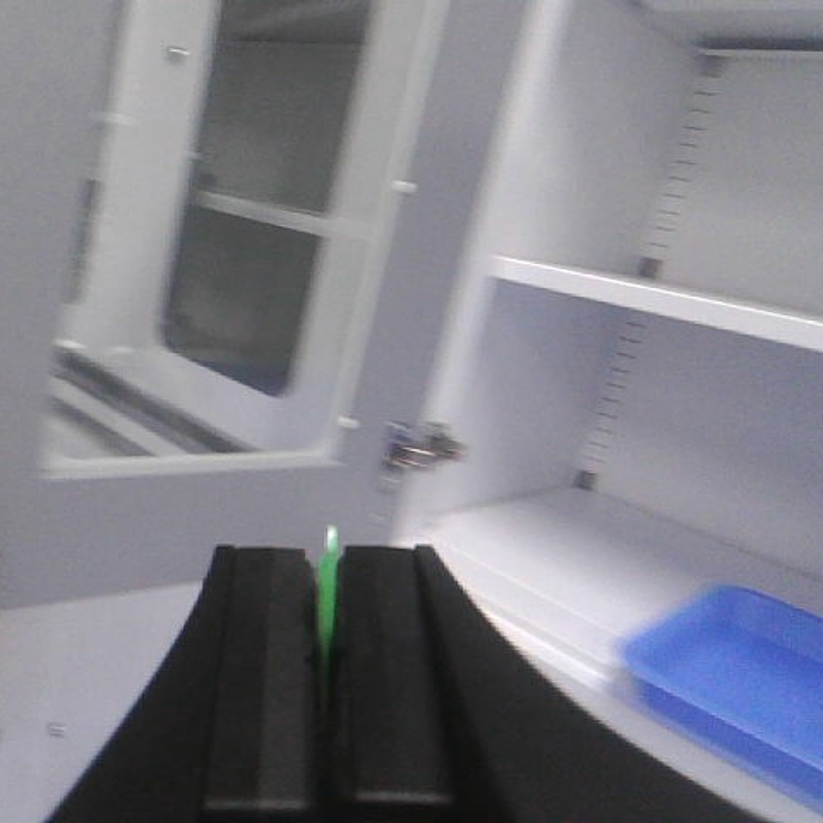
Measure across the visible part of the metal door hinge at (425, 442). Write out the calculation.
Actual span ≈ 3.9 cm
Edge pixels: (424, 468), (426, 423)
Apparent span = √((426 - 424)² + (468 - 423)²) = 45 px
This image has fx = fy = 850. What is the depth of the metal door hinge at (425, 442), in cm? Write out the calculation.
Distance from the camera = focal length · actual span / apparent span = 850 · 3.9 / 45 = 73.7 cm
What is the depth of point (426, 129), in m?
0.633
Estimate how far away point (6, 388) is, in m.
0.474
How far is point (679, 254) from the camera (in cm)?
97.5
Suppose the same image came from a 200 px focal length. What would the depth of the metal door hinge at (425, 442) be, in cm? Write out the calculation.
Distance from the camera = focal length · actual span / apparent span = 200 · 3.9 / 45 = 17.3 cm
